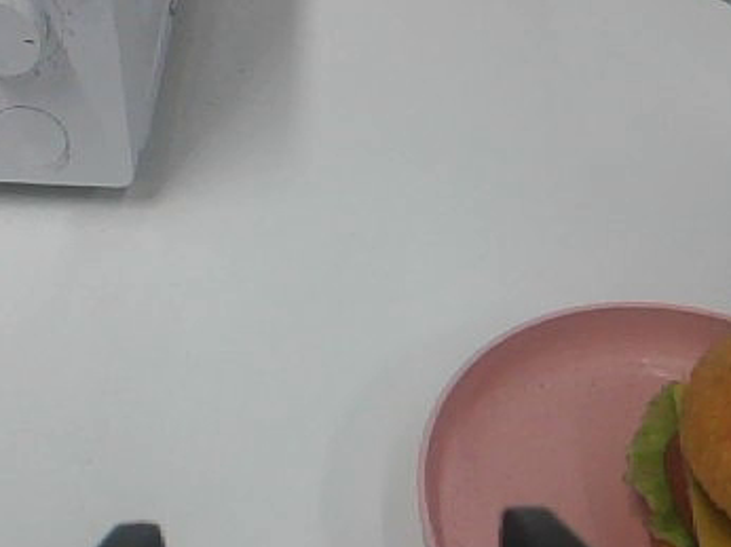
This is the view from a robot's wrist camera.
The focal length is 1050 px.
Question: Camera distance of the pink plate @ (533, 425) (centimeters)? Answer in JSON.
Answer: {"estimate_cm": 43.5}

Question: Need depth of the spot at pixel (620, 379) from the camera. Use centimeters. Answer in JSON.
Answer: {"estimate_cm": 45.4}

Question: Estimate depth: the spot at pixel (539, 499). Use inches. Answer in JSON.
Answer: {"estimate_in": 16.2}

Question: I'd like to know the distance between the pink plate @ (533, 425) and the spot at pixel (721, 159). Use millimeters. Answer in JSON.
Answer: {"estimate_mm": 229}

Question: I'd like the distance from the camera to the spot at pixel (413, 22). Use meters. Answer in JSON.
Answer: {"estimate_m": 0.666}

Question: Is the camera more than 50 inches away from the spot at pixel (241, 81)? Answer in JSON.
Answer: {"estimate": false}

